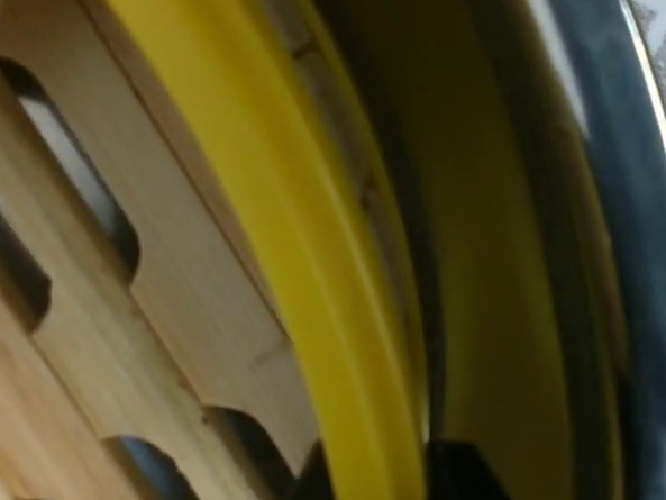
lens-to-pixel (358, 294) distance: 8 cm
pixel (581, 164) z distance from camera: 11 cm
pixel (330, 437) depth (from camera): 8 cm
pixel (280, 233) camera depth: 8 cm
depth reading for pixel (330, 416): 8 cm
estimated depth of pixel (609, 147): 11 cm
